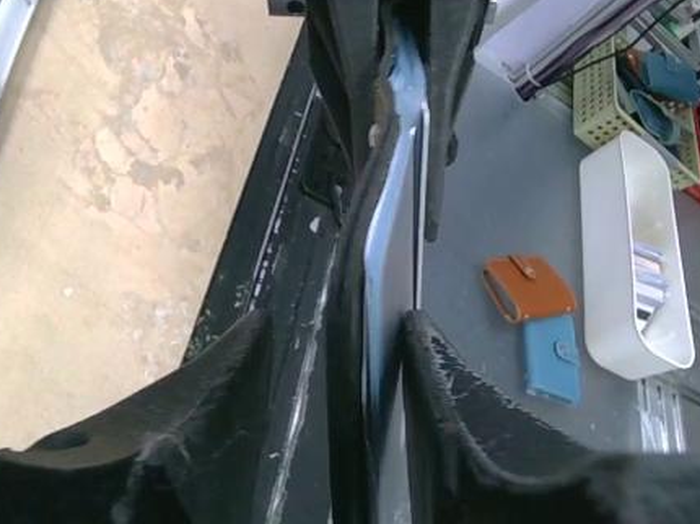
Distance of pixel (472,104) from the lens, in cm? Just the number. 83.3
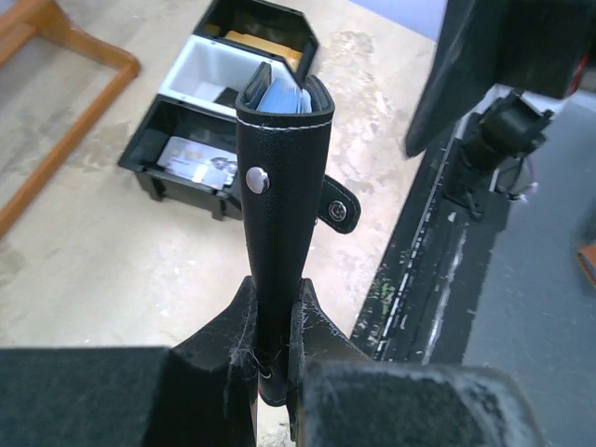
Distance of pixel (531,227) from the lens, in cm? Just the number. 58.2
